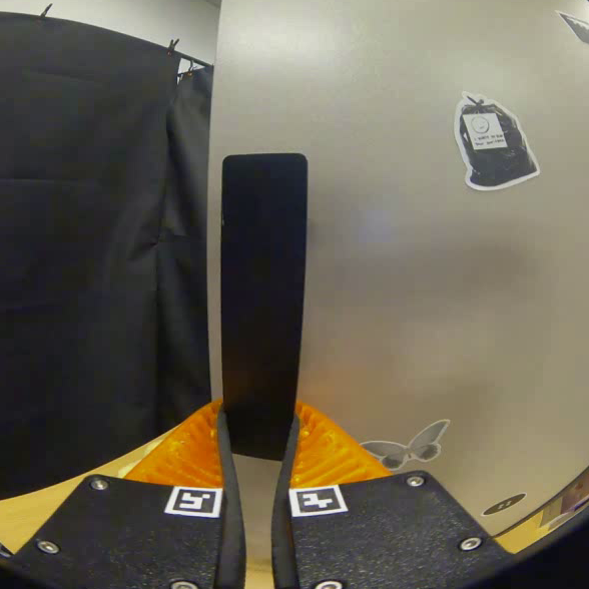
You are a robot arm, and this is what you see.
| the handle physical width | 0.032 m |
| the handle observed depth | 0.123 m |
